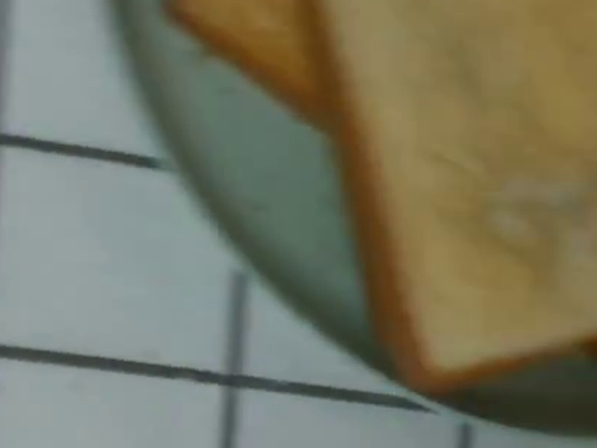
1. Point x=313, y=345 and point x=543, y=227: which is further from the camera?
point x=313, y=345
2. How far is point x=385, y=298 from where the picture was taken (centimetres)? Leave out the unit.
23.0
3. From where this photo was taken, how far away is point x=70, y=83 (centimetres)? Leave out the unit.
25.7
4. What depth would a depth sensor at the camera report for point x=128, y=277 (centimetres)? Leave out the unit.
25.3
5. Say which is more distant from the camera: point x=288, y=159 or point x=410, y=149.
point x=288, y=159
